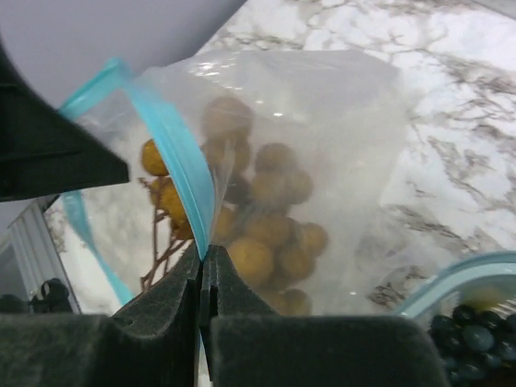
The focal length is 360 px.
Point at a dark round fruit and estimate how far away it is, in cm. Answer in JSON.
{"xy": [477, 338], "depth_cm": 25.6}
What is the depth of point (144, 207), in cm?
59.5
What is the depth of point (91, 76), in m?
0.613
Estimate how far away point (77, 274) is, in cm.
62.0
